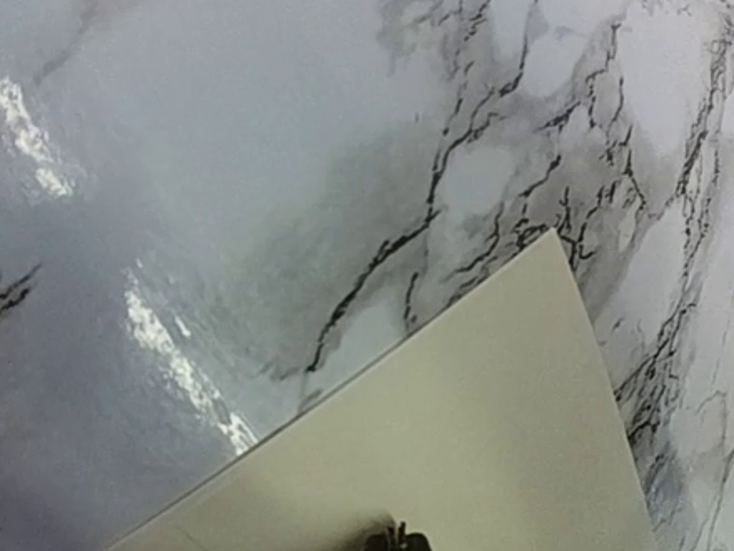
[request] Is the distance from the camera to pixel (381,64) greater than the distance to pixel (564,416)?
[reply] no
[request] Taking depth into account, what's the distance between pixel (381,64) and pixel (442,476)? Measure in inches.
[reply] 3.1
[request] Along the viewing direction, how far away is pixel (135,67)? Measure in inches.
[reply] 3.0
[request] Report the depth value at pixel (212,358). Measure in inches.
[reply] 3.3
